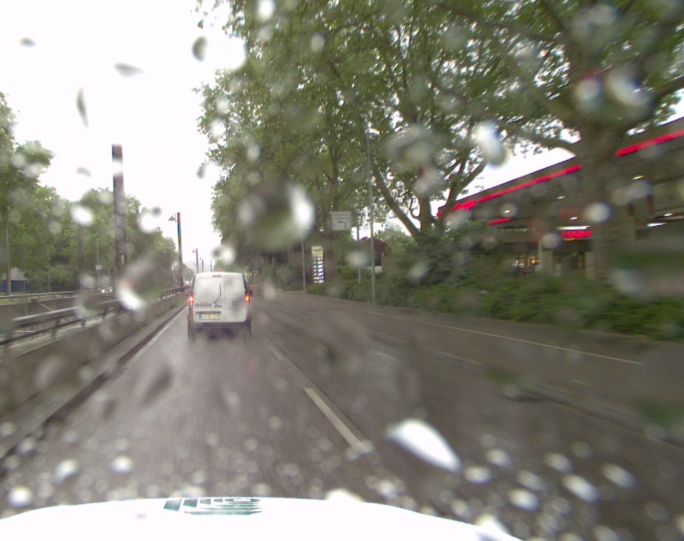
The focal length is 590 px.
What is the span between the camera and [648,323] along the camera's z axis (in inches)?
510

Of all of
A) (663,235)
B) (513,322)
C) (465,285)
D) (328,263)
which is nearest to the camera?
(513,322)

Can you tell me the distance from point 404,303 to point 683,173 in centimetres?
1204

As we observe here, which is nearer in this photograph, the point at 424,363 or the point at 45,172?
the point at 424,363

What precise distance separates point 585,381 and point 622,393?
0.76 metres

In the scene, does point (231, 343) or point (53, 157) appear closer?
point (231, 343)

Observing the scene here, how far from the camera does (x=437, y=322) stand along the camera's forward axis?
1816 cm

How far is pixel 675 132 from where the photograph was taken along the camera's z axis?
2078 cm

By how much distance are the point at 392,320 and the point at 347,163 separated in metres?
39.1

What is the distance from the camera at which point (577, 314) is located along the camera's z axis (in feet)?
50.4

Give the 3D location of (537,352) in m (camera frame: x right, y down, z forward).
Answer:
(3.21, 1.41, 11.33)

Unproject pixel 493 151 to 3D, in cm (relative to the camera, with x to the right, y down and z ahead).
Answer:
(751, -628, 3418)

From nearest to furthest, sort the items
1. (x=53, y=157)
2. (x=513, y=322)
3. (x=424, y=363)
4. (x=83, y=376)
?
(x=83, y=376) < (x=424, y=363) < (x=513, y=322) < (x=53, y=157)

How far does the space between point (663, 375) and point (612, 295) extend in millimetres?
5927

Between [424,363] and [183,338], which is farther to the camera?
[183,338]

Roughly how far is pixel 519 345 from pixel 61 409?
8.77 meters

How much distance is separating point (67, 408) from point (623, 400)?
6216 mm

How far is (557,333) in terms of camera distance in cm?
1394

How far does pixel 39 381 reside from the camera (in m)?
6.69

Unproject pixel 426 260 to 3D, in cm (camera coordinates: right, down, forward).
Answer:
(315, -42, 2610)

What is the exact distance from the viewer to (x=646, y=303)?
13.2m

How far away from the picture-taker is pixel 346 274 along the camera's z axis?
51.1 metres

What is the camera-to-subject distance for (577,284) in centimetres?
1684
